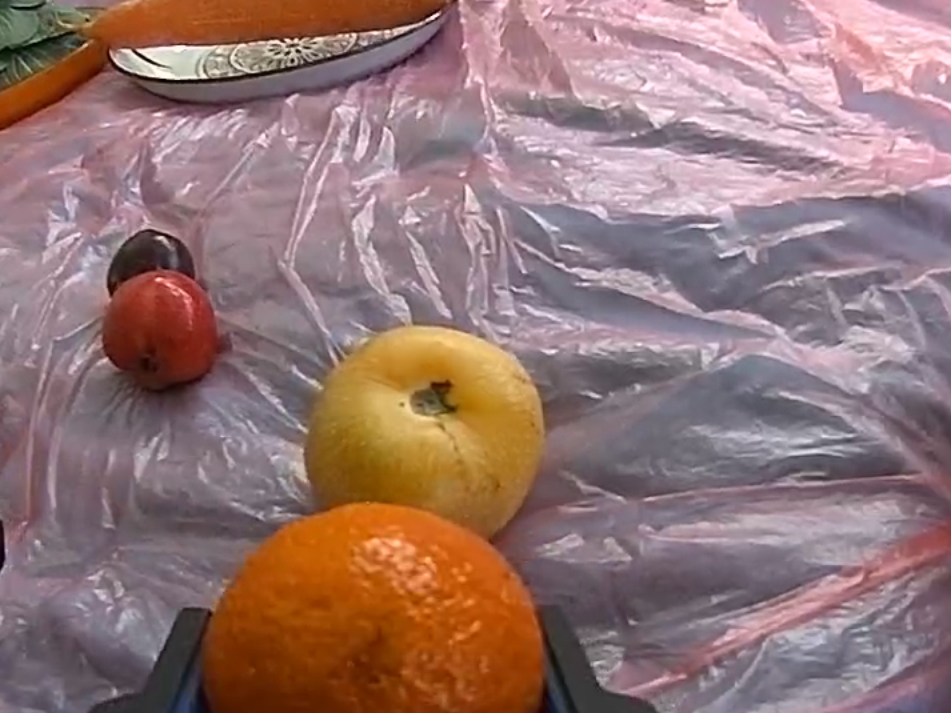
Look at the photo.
<question>If the photo were rotated 90 degrees clockwise, which would be further right: the tangerine at [375, 648] or the red apple at [160, 317]?</question>
<answer>the red apple</answer>
<question>After a 180-degree roll of the camera about its lens axis, is the yellow apple at [427, 419] pictured to the left or right of the red apple at [160, 317]?</question>
<answer>left</answer>
<question>In 'the yellow apple at [427, 419] is ___ the camera than the tangerine at [375, 648]', which phrase, farther from or closer to, would make the sentence right?</question>
<answer>farther from</answer>
<question>If a push sent the yellow apple at [427, 419] sliding toward the red apple at [160, 317], which direction would it head from the camera's viewpoint, left or right?</question>
<answer>left</answer>
<question>If the red apple at [160, 317] were perfectly sharp in this shot, would any blur on the tangerine at [375, 648] come from it being in front of the focus or behind the focus?</question>
<answer>in front of the focus</answer>
